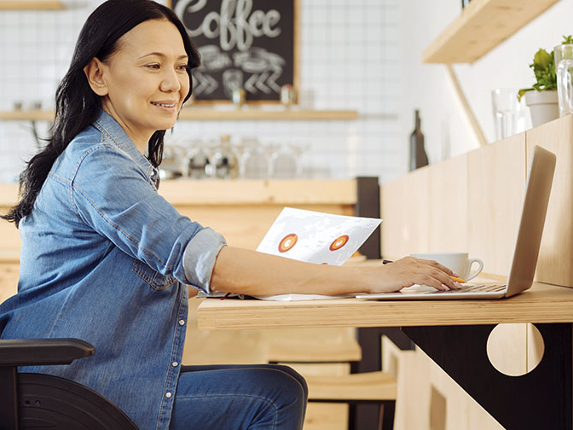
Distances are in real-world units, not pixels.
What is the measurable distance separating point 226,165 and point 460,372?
2639 mm

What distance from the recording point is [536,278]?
5.01ft

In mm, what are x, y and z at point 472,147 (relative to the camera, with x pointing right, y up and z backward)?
(605, 221, -2675)

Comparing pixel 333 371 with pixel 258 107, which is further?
pixel 258 107

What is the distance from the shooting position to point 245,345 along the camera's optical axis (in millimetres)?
3079

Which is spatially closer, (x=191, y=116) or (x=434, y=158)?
(x=434, y=158)

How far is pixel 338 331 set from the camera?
122 inches

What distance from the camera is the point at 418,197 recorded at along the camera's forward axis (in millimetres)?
2415

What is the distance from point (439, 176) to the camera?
214cm

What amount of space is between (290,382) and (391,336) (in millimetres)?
1320

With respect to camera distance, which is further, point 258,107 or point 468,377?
point 258,107

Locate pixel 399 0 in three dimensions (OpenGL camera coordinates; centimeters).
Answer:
(60, 115, -437)

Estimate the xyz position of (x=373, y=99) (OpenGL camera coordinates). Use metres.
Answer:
(0.47, 0.63, -4.41)

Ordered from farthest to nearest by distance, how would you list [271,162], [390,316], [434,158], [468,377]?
[271,162] → [434,158] → [468,377] → [390,316]

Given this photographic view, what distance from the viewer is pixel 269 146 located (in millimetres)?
4213

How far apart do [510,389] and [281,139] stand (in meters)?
3.18

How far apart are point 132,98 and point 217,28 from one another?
3089 millimetres

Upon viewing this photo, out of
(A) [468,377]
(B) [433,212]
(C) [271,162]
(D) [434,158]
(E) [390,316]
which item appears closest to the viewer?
(E) [390,316]

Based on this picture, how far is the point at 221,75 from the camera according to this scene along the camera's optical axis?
14.2 feet

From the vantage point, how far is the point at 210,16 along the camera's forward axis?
4.32m

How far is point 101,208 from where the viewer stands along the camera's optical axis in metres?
1.17

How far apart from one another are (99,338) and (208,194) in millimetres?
1767

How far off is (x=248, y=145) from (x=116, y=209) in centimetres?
315
